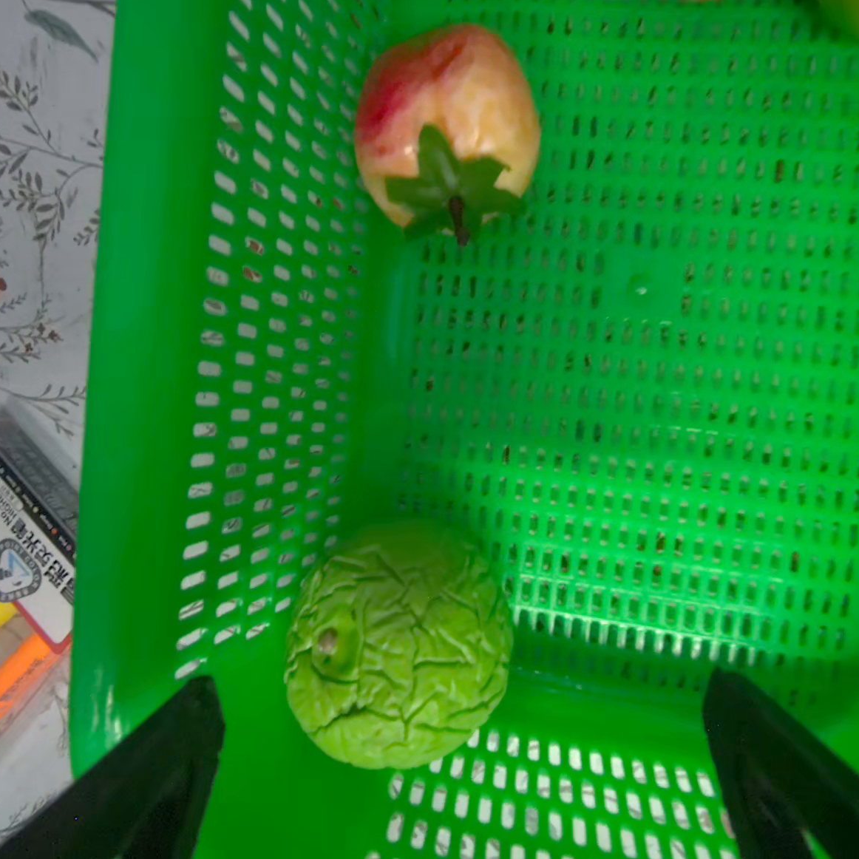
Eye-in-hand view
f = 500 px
the pale-red strawberry vertical alignment error from the tool axis, hand camera:
Up by 9.5 cm
gripper advance to level with the green leafy ball:
3.5 cm
the pale-red strawberry distance along gripper axis:
10.5 cm
the pale-red strawberry left/right from fingers:
Left by 0.3 cm
